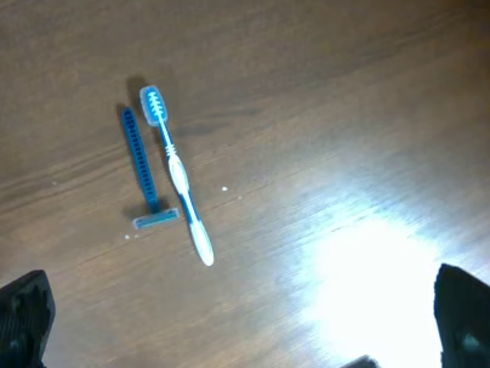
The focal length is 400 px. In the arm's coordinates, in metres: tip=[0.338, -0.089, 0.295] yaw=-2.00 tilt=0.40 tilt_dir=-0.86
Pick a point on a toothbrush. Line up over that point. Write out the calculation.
Toothbrush: at (155, 113)
Spot straight below the gripper: (178, 163)
Offset right in the image ≈ -0.022 m
Offset up in the image ≈ 0.047 m
Image right, in the arm's axes = (cos(yaw), sin(yaw)) = (cos(-2.00), sin(-2.00)) = (-0.416, -0.909)
Image up, in the arm's axes = (-sin(yaw), cos(yaw)) = (0.909, -0.416)
Move = offset right × image right + offset up × image up = -0.022 × (-0.416, -0.909) + 0.047 × (0.909, -0.416) = (0.052, 0.000) m
New position = tip + move = (0.338, -0.089) + (0.052, 0.000) = (0.390, -0.089) m
Length of the move = √(0.052² + 0.000²) = 0.052 m
Already lined up (within 0.02 m)? 0.052 ≥ 0.02, so no
